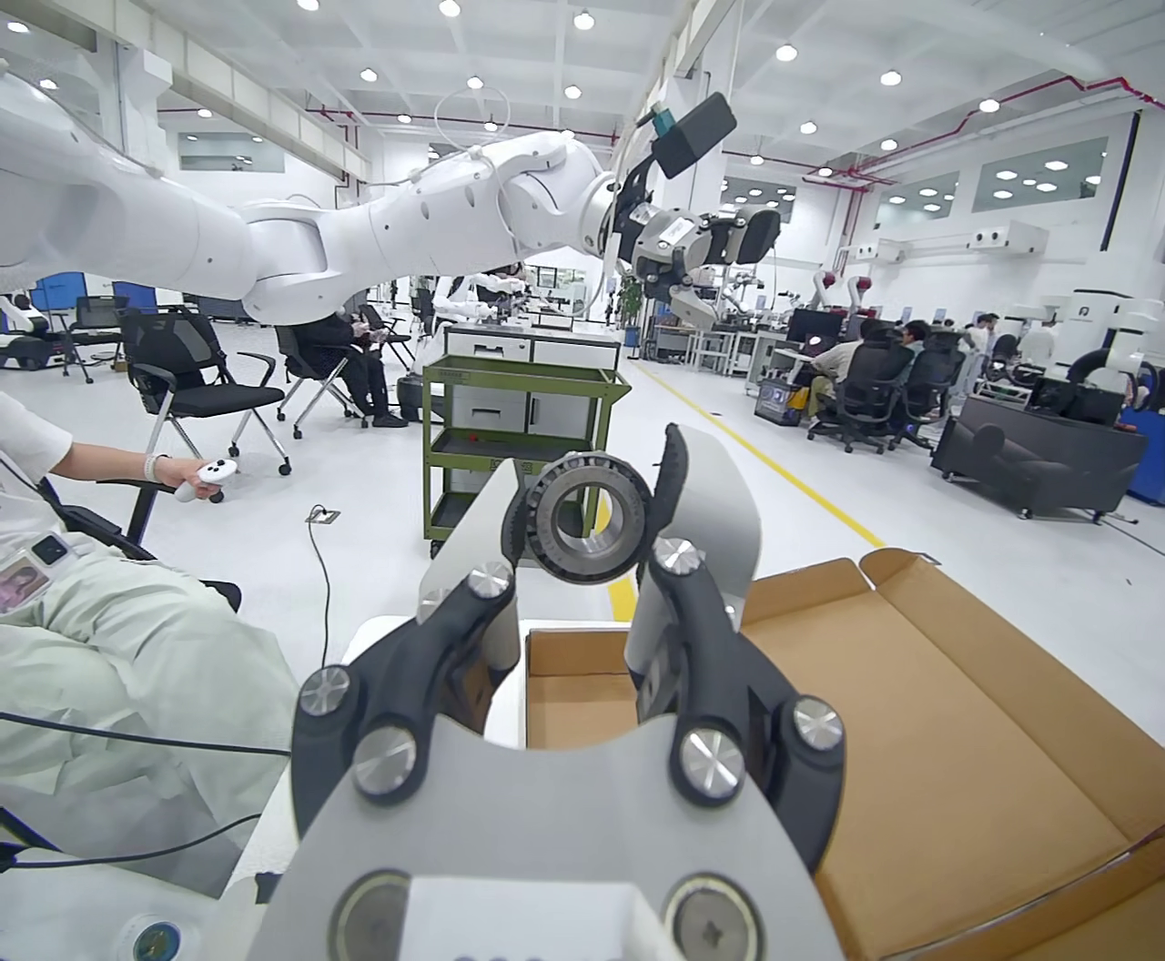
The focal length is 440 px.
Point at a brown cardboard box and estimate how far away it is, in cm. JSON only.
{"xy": [1001, 822], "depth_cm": 27.5}
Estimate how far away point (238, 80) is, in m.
4.742
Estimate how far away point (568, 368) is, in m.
1.679
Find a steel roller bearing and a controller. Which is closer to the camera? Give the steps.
Steel roller bearing: at (596, 559), depth ≈ 12.0 cm
Controller: at (216, 471), depth ≈ 78.9 cm
Comparison: 12.0 < 78.9
Answer: steel roller bearing
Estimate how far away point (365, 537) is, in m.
1.695
